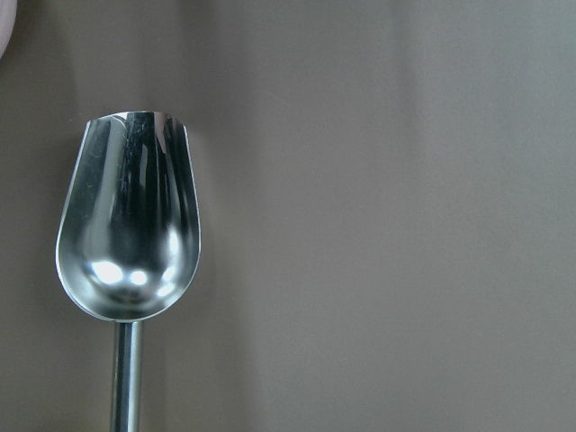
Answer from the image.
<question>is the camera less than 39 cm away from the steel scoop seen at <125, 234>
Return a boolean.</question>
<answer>True</answer>
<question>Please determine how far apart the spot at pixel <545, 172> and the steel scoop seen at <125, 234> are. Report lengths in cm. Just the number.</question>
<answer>30.6</answer>
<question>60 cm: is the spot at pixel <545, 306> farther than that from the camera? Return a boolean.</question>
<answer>False</answer>
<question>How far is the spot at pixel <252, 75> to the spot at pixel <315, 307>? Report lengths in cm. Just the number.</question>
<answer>18.1</answer>
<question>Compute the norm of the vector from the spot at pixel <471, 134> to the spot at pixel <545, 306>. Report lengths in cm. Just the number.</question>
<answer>14.3</answer>
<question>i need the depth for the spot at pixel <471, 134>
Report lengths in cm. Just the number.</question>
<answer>30.5</answer>
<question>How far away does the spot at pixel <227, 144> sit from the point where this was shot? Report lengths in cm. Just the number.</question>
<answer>31.2</answer>
